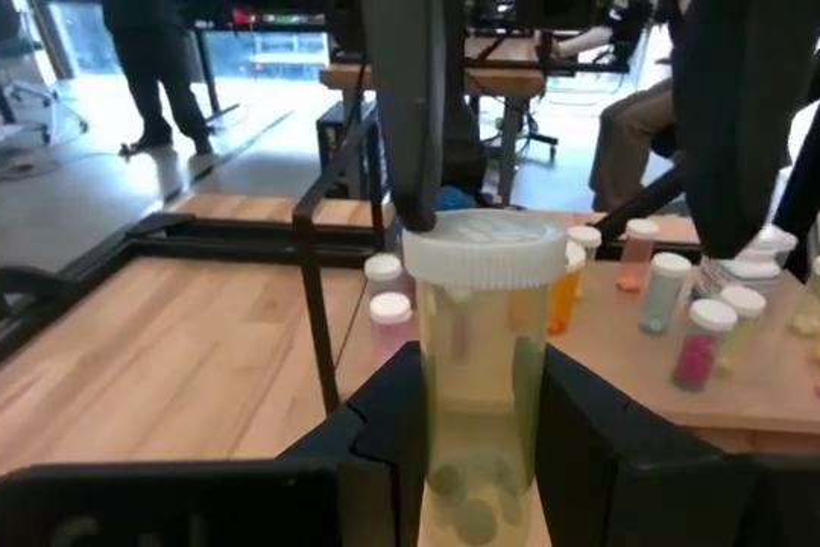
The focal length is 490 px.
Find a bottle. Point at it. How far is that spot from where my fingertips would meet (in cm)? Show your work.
Where the fingertips would meet: at (469, 364), depth ≈ 11.0 cm
Bottle: at (670, 266), depth ≈ 36.2 cm
Ahead = object depth − fingertip depth = 36.2 − 11.0 = 25.2 cm
Right of the fingertips ≈ 17.2 cm
Down from the fingertips ≈ -2.8 cm
Total distance = √(ahead² + right² + down²) = √(25.2² + 17.2² + (-2.8)²) = 30.6 cm
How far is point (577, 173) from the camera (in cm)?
292.4
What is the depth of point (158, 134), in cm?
338.2
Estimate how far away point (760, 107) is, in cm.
7.2
